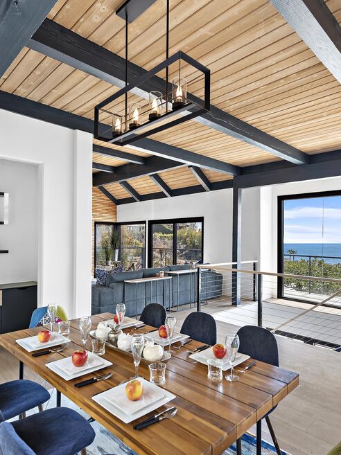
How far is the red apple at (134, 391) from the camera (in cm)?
138.4
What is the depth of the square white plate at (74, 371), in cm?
174.0
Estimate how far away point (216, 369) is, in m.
1.700
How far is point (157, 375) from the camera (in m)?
1.590
